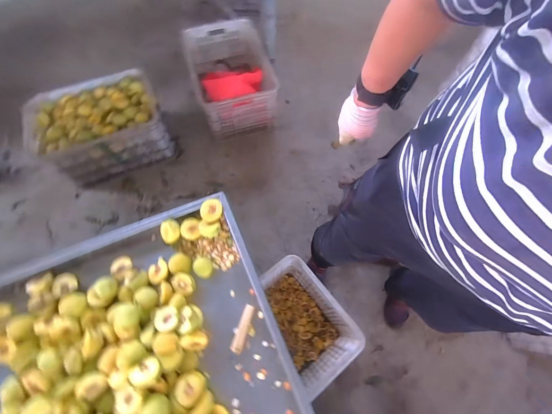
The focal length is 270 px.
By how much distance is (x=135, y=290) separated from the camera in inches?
27.37

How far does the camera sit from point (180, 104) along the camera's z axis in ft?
5.231

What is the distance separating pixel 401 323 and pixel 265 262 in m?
0.591

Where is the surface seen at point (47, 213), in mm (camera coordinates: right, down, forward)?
(-1122, 34, 1302)

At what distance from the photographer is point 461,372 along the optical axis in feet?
3.345

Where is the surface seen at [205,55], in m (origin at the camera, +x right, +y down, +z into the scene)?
(-0.385, -0.826, 1.449)

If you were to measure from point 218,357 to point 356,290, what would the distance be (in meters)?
0.632

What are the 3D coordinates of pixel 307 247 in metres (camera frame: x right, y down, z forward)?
(0.140, 0.180, 1.183)

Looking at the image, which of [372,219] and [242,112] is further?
[242,112]

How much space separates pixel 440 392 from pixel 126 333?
111.4cm

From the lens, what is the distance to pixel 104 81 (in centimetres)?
128.6

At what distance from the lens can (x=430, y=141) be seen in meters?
0.301

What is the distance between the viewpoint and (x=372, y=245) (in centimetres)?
55.6

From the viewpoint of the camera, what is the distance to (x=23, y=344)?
25.67 inches

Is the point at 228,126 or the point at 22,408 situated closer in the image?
the point at 22,408

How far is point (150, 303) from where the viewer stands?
69.7cm

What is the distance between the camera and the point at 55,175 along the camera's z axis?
54.12 inches

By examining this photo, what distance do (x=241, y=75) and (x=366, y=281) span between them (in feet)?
3.334

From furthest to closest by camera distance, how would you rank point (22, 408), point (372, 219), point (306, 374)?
point (306, 374) > point (22, 408) > point (372, 219)

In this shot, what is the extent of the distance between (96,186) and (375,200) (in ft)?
4.615

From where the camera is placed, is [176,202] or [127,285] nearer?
[127,285]

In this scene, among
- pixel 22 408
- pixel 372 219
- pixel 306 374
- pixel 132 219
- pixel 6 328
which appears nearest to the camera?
pixel 372 219

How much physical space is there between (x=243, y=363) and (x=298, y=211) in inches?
27.95
